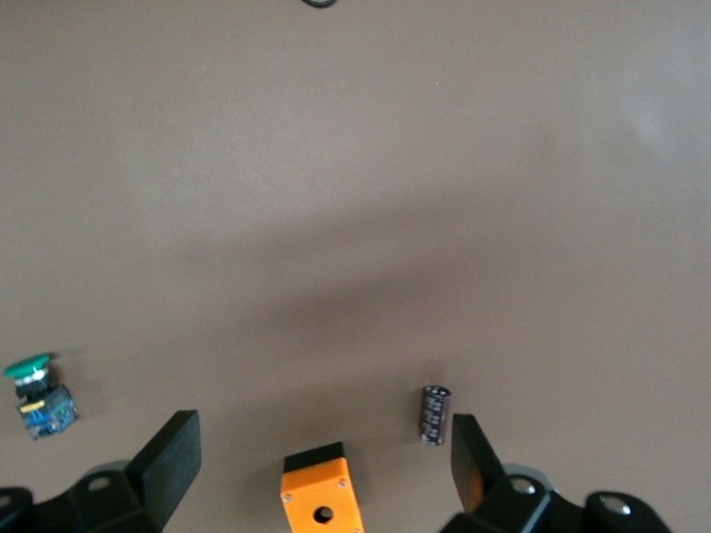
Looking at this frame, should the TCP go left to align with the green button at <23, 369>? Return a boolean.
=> True
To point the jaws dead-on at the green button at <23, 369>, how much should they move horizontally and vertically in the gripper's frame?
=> 12.3 inches to the left; 2.7 inches down
